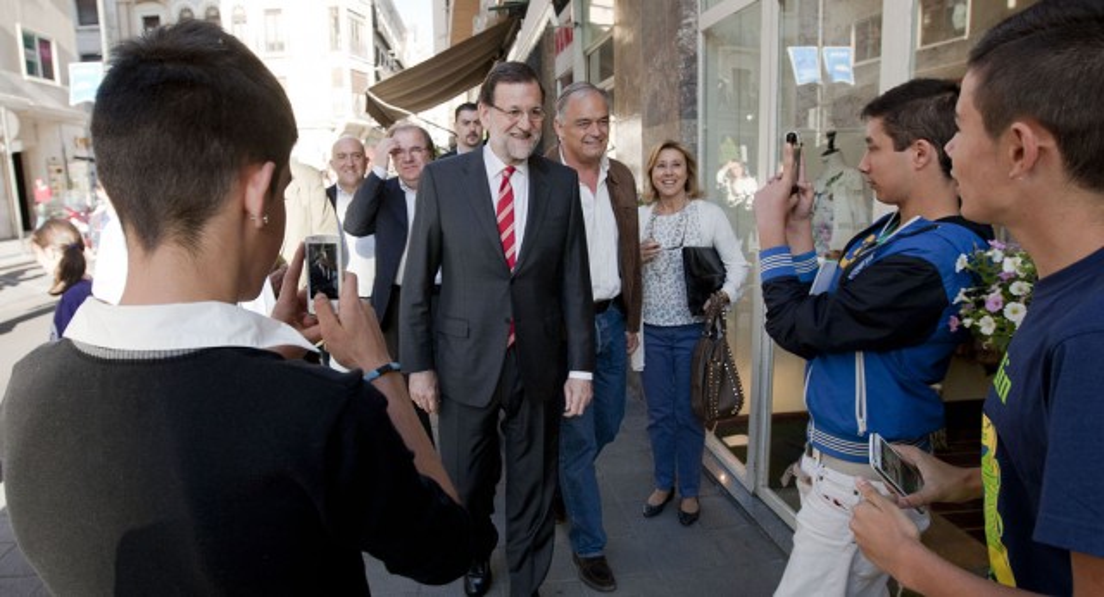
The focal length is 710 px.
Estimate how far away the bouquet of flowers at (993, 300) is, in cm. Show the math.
Edge pixels: (993, 241), (993, 359)
Physical span ~ 27.6 cm
Apparent span = 359 - 241 = 118 px
Distance = focal length * physical span / apparent span = 710 * 27.6 / 118 = 166.1 cm
